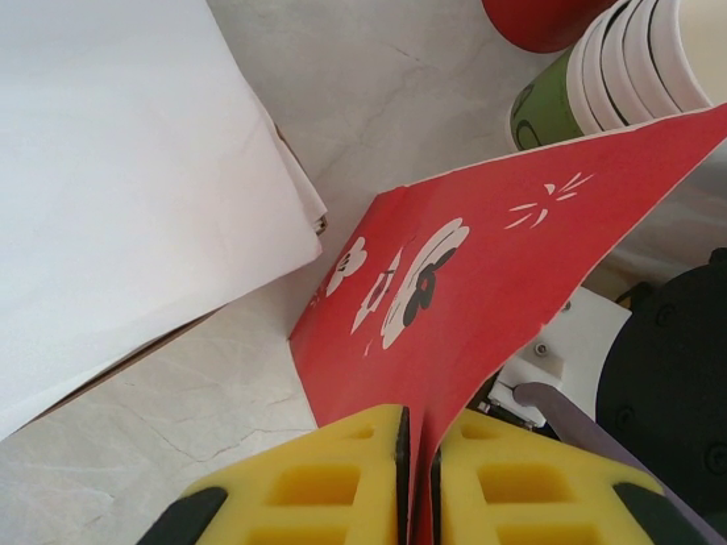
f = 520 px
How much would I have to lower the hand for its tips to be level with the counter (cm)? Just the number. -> 23.9
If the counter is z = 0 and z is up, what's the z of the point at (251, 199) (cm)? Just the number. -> 6.3
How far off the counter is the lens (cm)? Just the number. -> 32.9
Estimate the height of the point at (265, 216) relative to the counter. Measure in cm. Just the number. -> 6.3
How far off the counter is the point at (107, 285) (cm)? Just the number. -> 6.2
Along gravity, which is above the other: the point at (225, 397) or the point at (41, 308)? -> point at (41, 308)
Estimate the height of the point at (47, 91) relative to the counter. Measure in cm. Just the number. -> 6.2
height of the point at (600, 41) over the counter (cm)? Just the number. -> 12.4
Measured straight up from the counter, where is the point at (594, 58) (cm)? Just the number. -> 12.1
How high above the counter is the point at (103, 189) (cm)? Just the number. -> 6.2
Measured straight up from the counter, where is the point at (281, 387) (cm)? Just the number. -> 0.0
